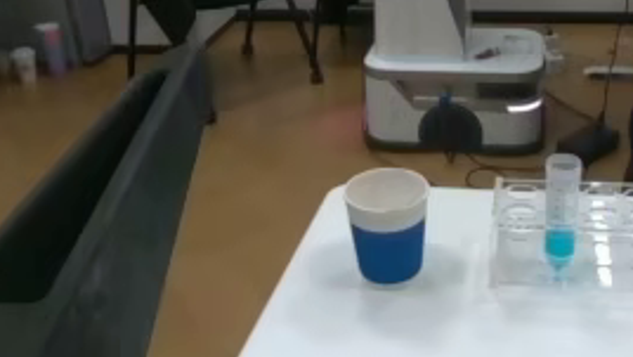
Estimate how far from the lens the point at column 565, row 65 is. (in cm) ~305.6 centimeters
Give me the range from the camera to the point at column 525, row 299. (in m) ~0.677 meters
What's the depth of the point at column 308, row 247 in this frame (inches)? ~31.0 inches
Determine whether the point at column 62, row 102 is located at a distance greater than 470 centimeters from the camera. no
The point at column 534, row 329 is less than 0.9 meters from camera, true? yes
